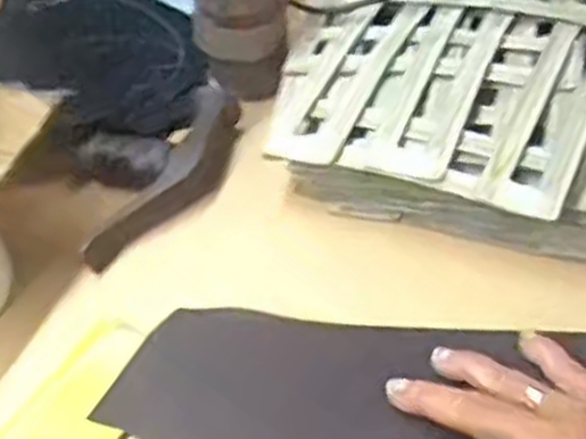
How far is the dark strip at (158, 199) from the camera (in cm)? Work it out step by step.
Edges: (231, 95), (96, 273)
True size ≈ 11.8 cm
Apparent size = √((231 − 96)² + (273 − 95)²) = 223 px
Focal length ≈ 880 px
Distance from the camera = focal length × true size / apparent size = 880 × 11.8 / 223 = 46.6 cm
